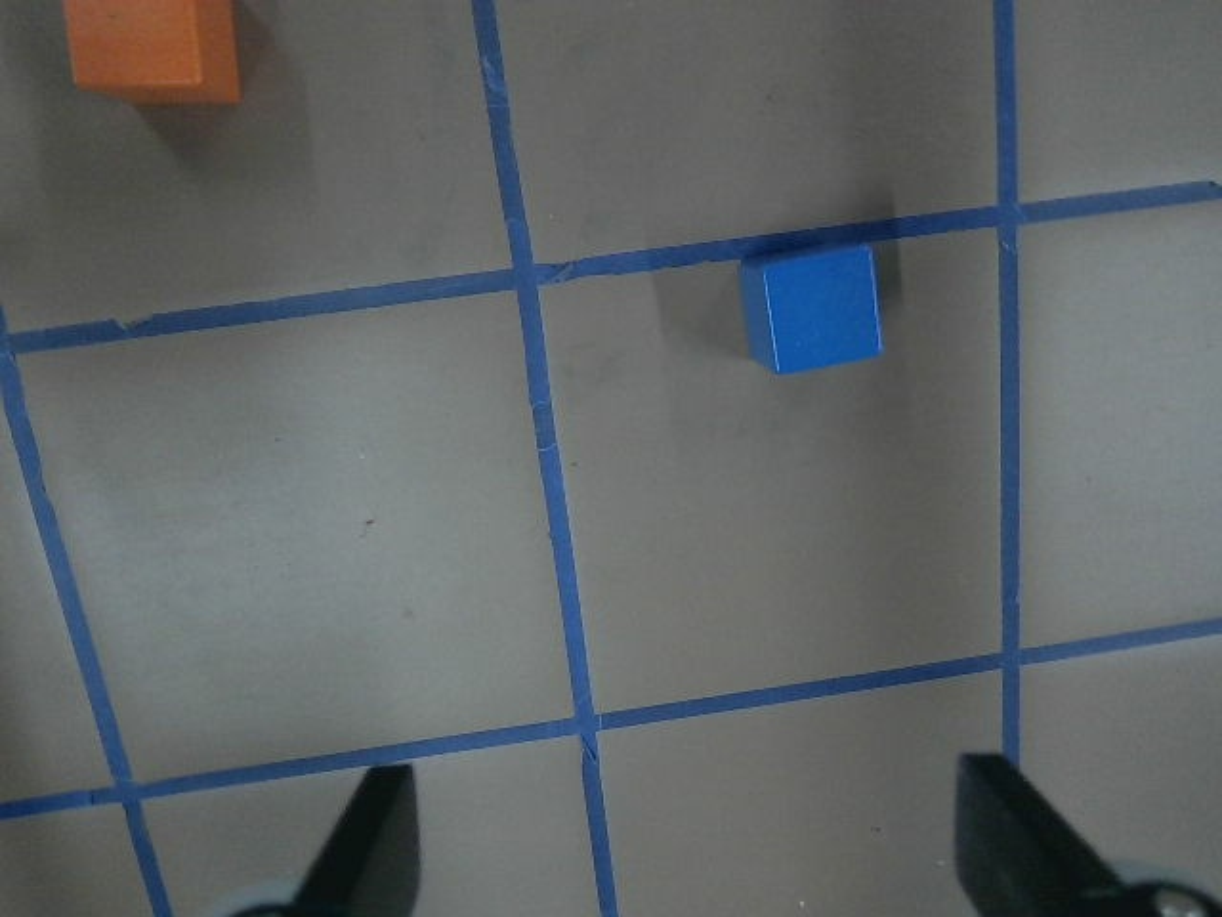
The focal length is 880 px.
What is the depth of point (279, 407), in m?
0.424
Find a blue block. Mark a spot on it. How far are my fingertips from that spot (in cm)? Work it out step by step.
Where the fingertips would meet: at (682, 784), depth ≈ 16.0 cm
Blue block: at (808, 300), depth ≈ 38.3 cm
Ahead = object depth - fingertip depth = 38.3 - 16.0 = 22.3 cm
Right of the fingertips ≈ 7.0 cm
Down from the fingertips ≈ -12.6 cm
Distance = sqrt(ahead^2 + right^2 + down^2) = sqrt(22.3^2 + 7.0^2 + (-12.6)^2) = 26.6 cm
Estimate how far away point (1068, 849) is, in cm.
11.4
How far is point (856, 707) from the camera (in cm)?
48.8
